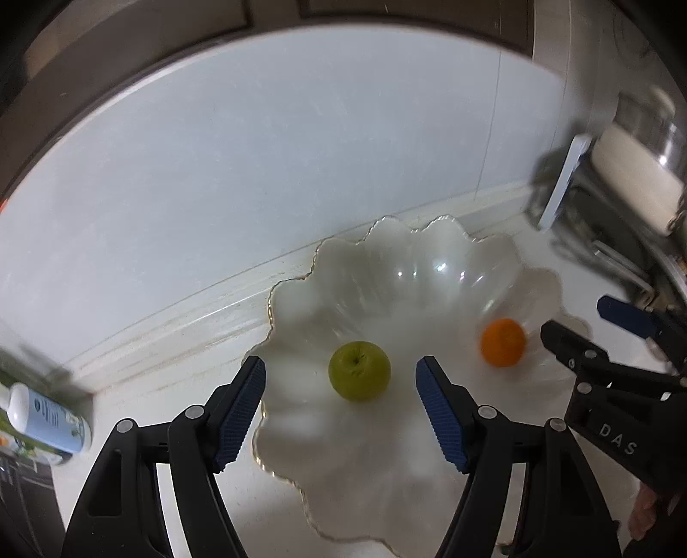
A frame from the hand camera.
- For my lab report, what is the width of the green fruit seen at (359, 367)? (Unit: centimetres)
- My estimate is 4.7 centimetres.
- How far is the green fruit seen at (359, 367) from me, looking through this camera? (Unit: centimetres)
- The camera is 18.4 centimetres from the green fruit seen at (359, 367).
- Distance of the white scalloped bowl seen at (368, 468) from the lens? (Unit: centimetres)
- It's roughly 17.1 centimetres from the lens.
